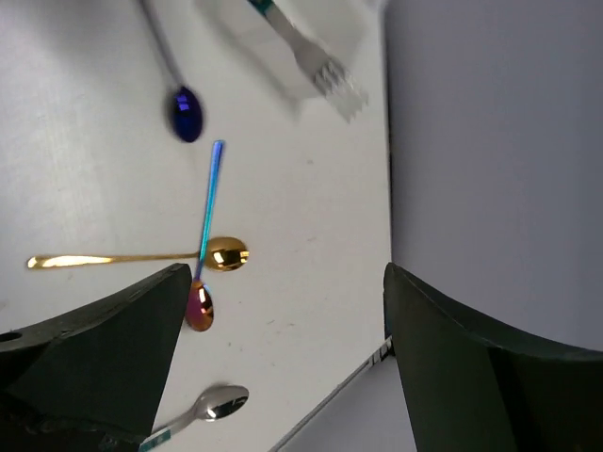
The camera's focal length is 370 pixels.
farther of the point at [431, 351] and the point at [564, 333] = The point at [564, 333]
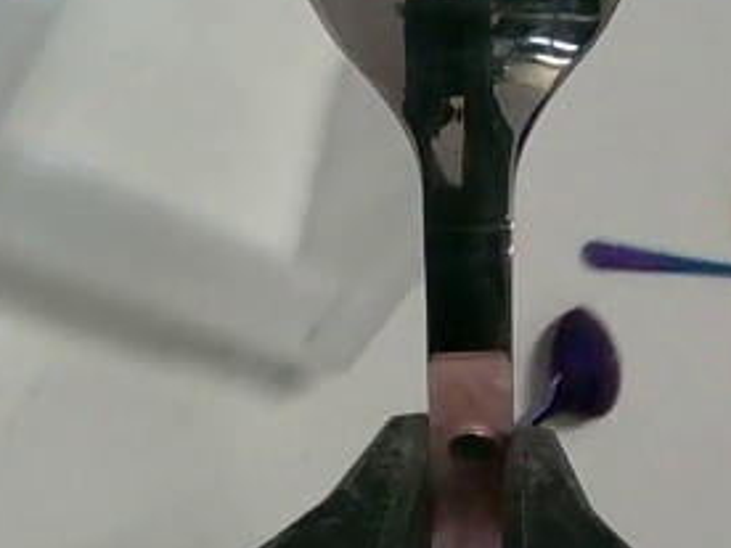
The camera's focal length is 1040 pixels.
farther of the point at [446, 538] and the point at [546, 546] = The point at [446, 538]
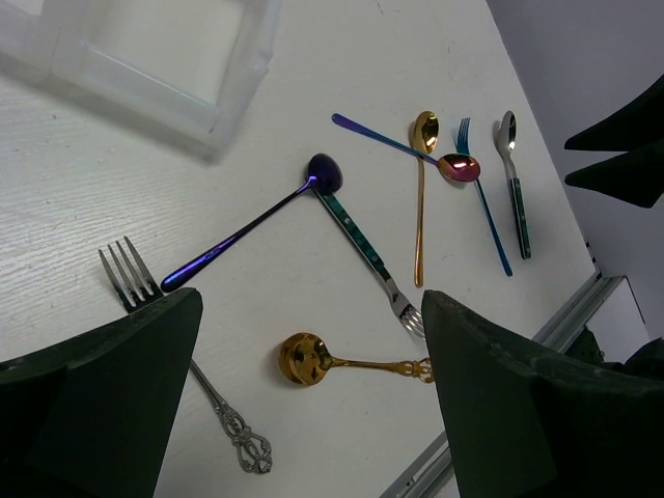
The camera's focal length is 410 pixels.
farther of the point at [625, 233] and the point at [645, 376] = The point at [625, 233]
